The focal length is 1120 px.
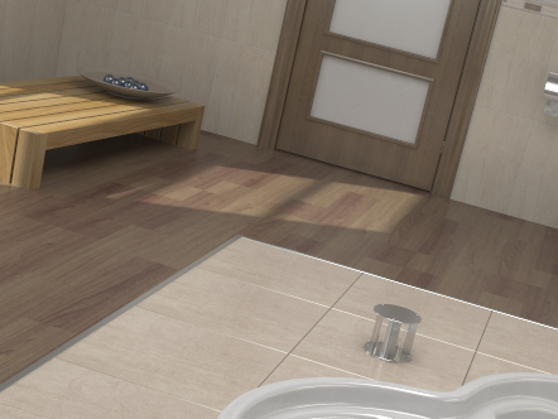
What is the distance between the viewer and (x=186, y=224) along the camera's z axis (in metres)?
4.31

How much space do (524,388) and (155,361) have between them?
1.17 metres

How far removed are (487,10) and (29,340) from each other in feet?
10.9

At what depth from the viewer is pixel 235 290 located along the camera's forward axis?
3679mm

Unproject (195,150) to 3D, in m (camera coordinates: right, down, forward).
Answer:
(-0.41, -0.29, 5.56)

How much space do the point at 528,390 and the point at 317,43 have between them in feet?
9.36

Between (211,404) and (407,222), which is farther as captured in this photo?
(407,222)

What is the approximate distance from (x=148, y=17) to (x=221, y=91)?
557mm

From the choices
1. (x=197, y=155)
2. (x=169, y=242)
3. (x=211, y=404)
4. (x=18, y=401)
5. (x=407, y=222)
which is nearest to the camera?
(x=18, y=401)

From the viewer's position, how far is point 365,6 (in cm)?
574

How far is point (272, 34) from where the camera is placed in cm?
588

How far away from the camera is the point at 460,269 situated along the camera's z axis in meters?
4.51

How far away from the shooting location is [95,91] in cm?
530

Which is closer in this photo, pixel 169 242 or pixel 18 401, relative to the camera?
pixel 18 401

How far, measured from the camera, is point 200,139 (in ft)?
19.2

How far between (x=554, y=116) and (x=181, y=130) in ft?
6.09

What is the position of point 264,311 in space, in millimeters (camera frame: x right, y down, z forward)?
(-45, 323, 3551)

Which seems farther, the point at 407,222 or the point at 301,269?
the point at 407,222

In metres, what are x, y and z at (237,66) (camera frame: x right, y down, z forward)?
(-0.21, -0.75, 5.96)

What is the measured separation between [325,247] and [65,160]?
1229 millimetres

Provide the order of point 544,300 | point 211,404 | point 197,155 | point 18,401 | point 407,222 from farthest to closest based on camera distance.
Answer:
point 197,155 > point 407,222 > point 544,300 > point 211,404 > point 18,401

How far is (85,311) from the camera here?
3.24 m

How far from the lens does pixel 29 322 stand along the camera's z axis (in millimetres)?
3078
